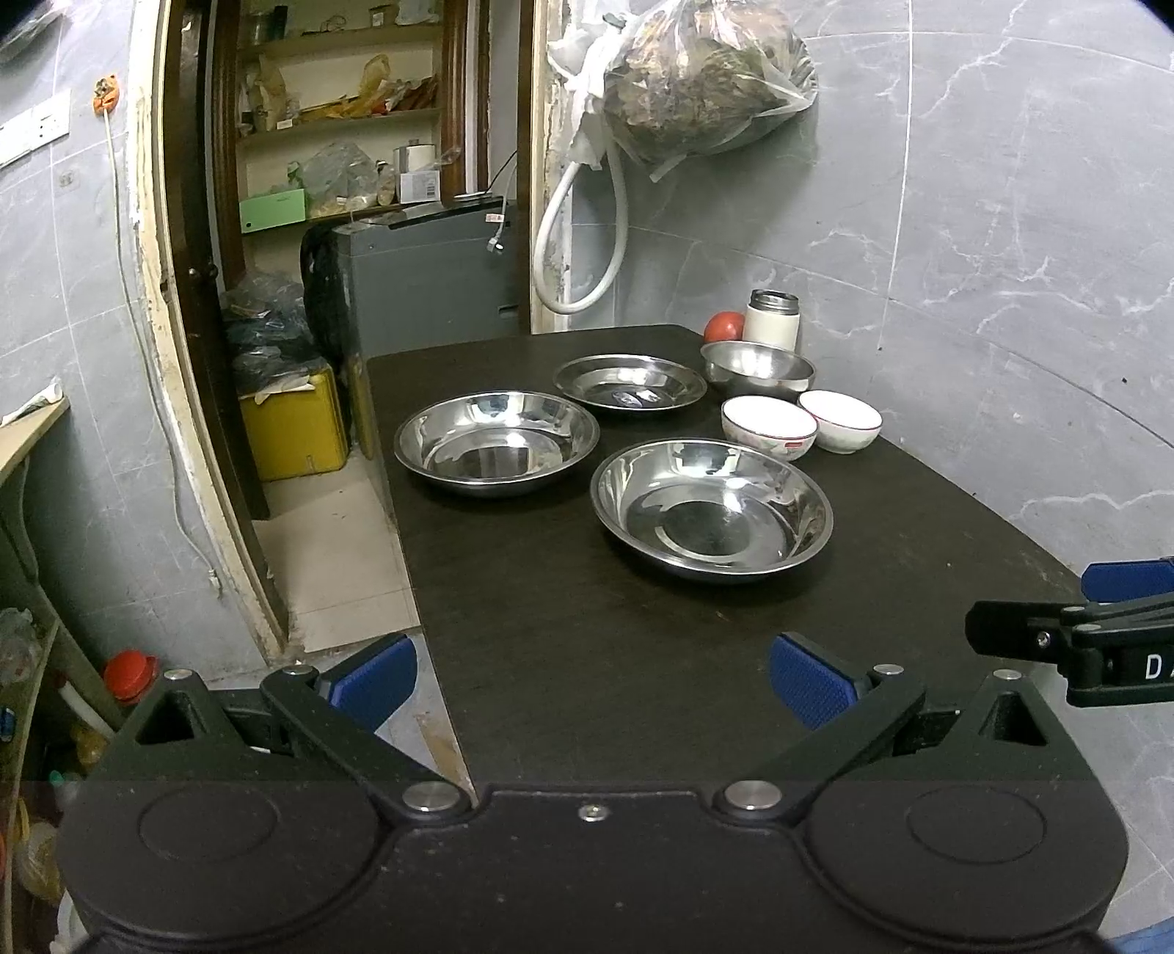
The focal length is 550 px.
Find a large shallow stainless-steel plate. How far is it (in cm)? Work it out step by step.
Location: (617, 382)
Edge pixels: (554, 378), (706, 387)
Size in pixels = sqrt((706 - 554)**2 + (387 - 378)**2) = 152 px
Physical size ~ 15.7 cm
Distance from the camera = focal length * physical size / size in pixels = 550 * 15.7 / 152 = 56.8 cm
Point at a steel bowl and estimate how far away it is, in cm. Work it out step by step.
Location: (715, 511)
Edge pixels: (590, 489), (831, 532)
Size in pixels = sqrt((831 - 590)**2 + (532 - 489)**2) = 245 px
Physical size ~ 15.9 cm
Distance from the camera = focal length * physical size / size in pixels = 550 * 15.9 / 245 = 35.7 cm
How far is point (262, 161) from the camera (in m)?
1.51
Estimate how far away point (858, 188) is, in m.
0.47
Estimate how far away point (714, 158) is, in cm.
65.0
